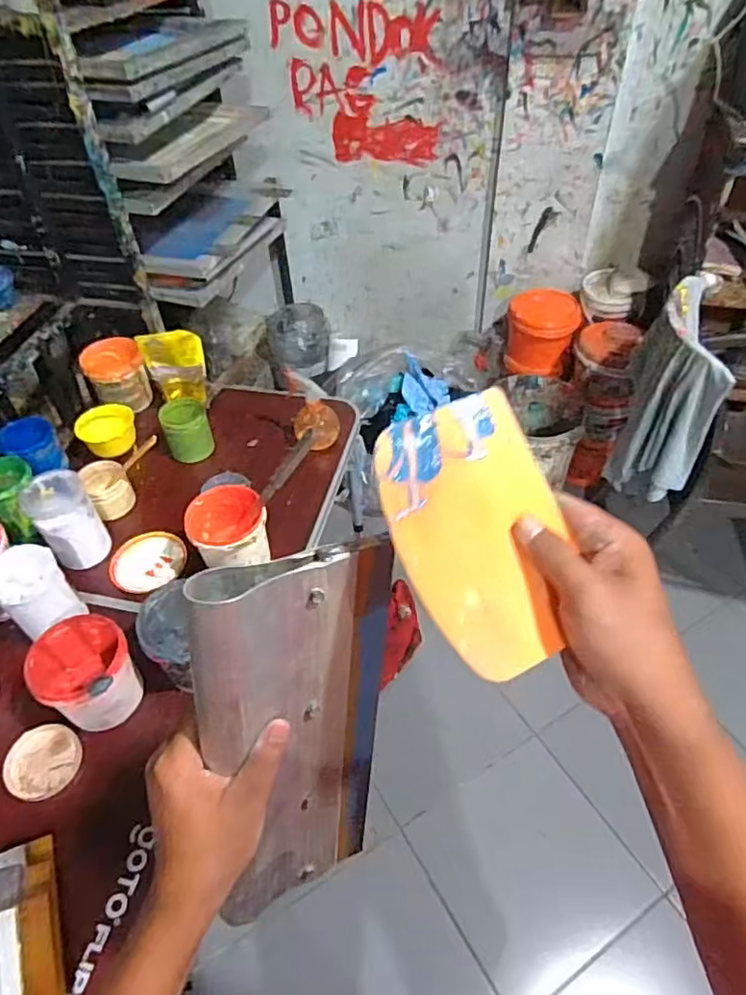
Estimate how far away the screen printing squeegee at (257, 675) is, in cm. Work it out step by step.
Edge pixels: (215, 568), (245, 924)
True size: about 24.8 cm
Size in pixels = sqrt((245 - 215)^2 + (924 - 568)^2) = 357 px
Focal length: about 620 px
Distance = focal length * true size / size in pixels = 620 * 24.8 / 357 = 43.1 cm
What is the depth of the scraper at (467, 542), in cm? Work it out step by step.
Edge pixels: (426, 413), (536, 665)
True size: about 15.0 cm
Size in pixels = sqrt((536 - 426)^2 + (665 - 413)^2) = 275 px
Distance = focal length * true size / size in pixels = 620 * 15.0 / 275 = 33.8 cm
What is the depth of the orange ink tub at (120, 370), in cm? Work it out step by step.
Edge pixels: (110, 337), (135, 413)
True size: about 17.4 cm
Size in pixels = sqrt((135 - 110)^2 + (413 - 337)^2) = 80 px
Distance = focal length * true size / size in pixels = 620 * 17.4 / 80 = 134.8 cm
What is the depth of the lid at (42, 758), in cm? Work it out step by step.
Edge pixels: (2, 762), (82, 762)
True size: about 11.0 cm
Size in pixels = 82 - 2 = 80 px
Distance = focal length * true size / size in pixels = 620 * 11.0 / 80 = 85.2 cm
